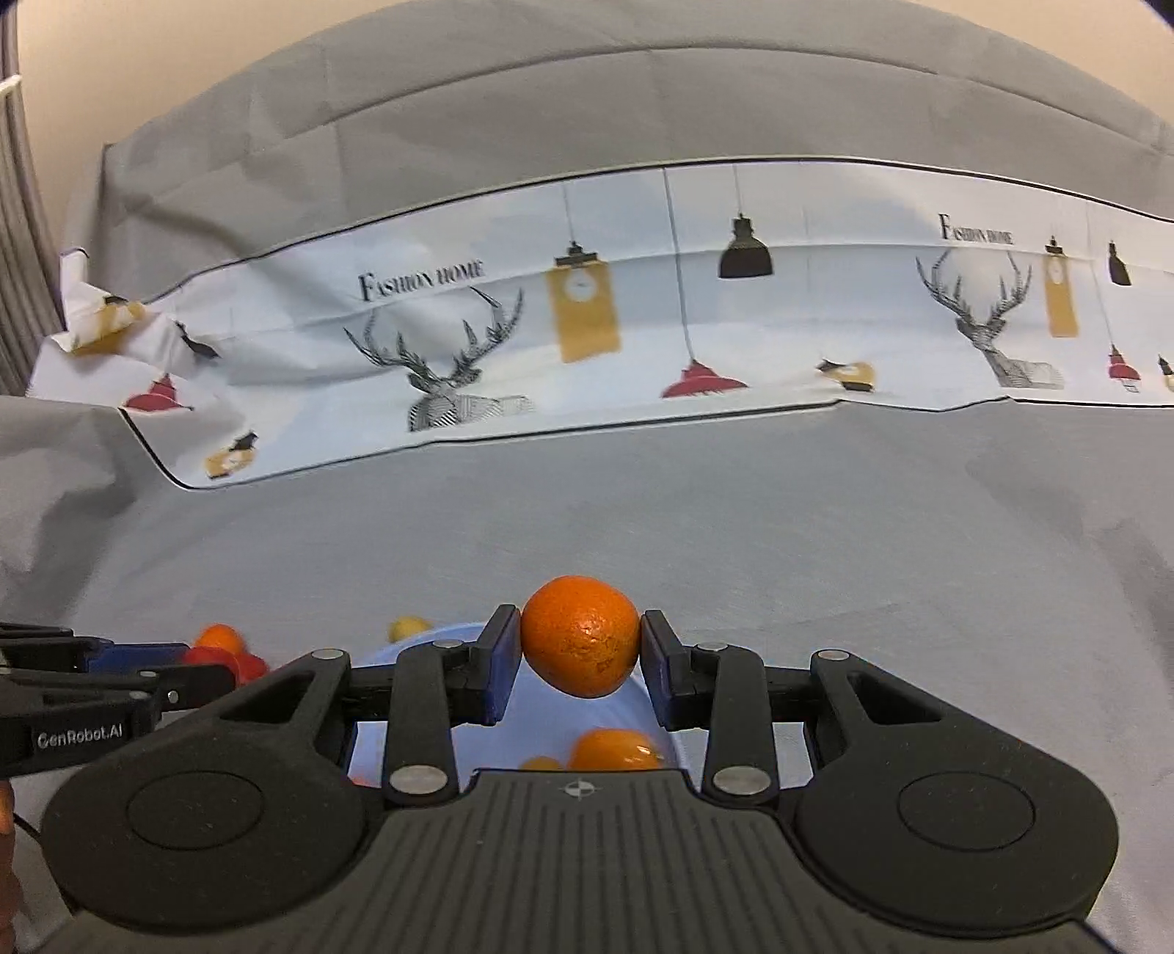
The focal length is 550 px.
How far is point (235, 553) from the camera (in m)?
0.388
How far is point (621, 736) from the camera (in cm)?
23.3
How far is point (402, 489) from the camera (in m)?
0.429
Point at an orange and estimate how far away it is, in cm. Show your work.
Location: (580, 627)
Opposite edges: (554, 686), (605, 583)
Size in the image = √((605 − 554)² + (686 − 583)²) = 115 px
True size ≈ 2.9 cm
Depth = focal length × true size / size in the image = 550 × 2.9 / 115 = 13.9 cm
